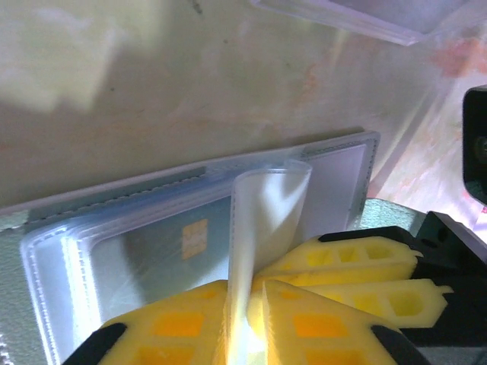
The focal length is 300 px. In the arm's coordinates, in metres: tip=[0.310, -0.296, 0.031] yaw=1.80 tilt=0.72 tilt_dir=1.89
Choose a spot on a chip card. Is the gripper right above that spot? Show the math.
Chip card: at (163, 248)
Going straight down, the gripper lands at: (241, 271)
Error right in the image: about -0.021 m
Error up in the image: about 0.016 m
Image right, in the arm's axes = (cos(yaw), sin(yaw)) = (cos(1.80), sin(1.80)) = (-0.227, 0.974)
Image up, in the arm's axes = (-sin(yaw), cos(yaw)) = (-0.974, -0.227)
Move = error right * image right + error up * image up = -0.021 * (-0.227, 0.974) + 0.016 * (-0.974, -0.227) = (-0.011, -0.024) m
Goal = tip + move = (0.310, -0.296) + (-0.011, -0.024) = (0.299, -0.320) m
Length of the move = sqrt((-0.011)^2 + (-0.024)^2) = 0.026 m
Lined up (within 0.02 m)? 0.026 >= 0.02, so no
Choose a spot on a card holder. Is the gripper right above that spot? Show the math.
Card holder: at (331, 179)
Going straight down, the gripper lands at: (241, 271)
Error right in the image: about 0.060 m
Error up in the image: about 0.012 m
Image right, in the arm's axes = (cos(yaw), sin(yaw)) = (cos(1.80), sin(1.80)) = (-0.227, 0.974)
Image up, in the arm's axes = (-sin(yaw), cos(yaw)) = (-0.974, -0.227)
Move = error right * image right + error up * image up = 0.060 * (-0.227, 0.974) + 0.012 * (-0.974, -0.227) = (-0.025, 0.056) m
Goal = tip + move = (0.310, -0.296) + (-0.025, 0.056) = (0.285, -0.240) m
Length of the move = sqrt((-0.025)^2 + 0.056^2) = 0.061 m
Lined up (within 0.02 m)? 0.061 >= 0.02, so no
